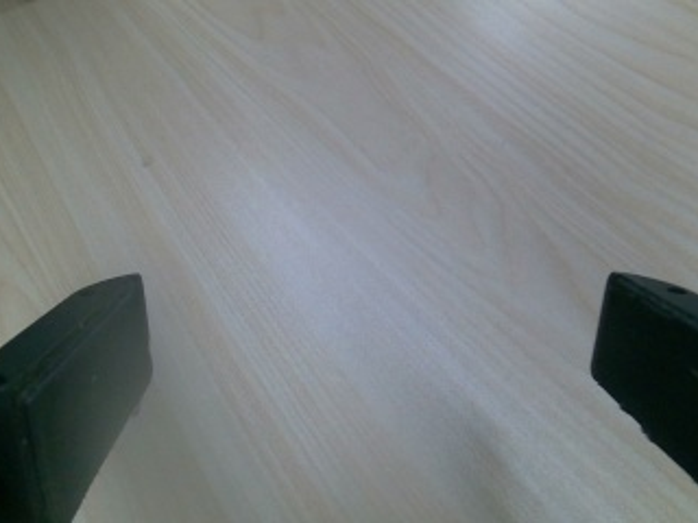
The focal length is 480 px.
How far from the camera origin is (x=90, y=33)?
0.887 ft

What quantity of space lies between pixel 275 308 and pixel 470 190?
93 mm

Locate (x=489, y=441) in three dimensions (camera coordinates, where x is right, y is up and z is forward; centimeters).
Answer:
(4.5, -5.8, 15.5)

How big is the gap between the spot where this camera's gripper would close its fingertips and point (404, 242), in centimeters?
8.0

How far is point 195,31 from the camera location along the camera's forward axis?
0.262 meters

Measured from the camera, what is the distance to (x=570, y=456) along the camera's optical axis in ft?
0.496

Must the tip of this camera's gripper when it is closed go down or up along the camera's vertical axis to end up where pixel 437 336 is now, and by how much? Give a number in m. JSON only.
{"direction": "down", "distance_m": 0.021}

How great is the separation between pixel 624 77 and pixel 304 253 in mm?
167

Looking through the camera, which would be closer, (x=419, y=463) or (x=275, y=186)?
(x=419, y=463)

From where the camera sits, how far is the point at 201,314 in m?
0.182

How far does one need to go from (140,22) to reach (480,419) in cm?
27.7

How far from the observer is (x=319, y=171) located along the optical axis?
0.687 ft

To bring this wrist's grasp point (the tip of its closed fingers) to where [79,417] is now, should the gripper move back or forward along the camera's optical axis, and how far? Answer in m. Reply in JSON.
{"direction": "back", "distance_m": 0.043}

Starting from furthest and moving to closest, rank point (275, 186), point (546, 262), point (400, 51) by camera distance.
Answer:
point (400, 51) > point (275, 186) > point (546, 262)

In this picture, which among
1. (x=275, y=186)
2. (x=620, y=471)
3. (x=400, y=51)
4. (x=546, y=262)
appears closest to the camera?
(x=620, y=471)

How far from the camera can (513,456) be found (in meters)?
0.152

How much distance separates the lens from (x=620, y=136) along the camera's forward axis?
20.5 centimetres

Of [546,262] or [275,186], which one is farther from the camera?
[275,186]

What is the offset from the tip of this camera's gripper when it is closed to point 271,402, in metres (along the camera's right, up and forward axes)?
(-0.031, -0.043, 0.052)

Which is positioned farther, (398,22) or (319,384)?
(398,22)

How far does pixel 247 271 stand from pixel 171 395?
55 millimetres

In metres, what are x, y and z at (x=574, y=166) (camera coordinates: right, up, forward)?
(0.093, 0.039, 0.200)

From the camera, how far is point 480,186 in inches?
7.84

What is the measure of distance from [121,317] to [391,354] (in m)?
0.106

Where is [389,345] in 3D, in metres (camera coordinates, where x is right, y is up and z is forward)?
(0.014, -0.030, 0.171)

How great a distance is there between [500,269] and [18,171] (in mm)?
229

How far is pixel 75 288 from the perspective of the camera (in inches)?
7.57
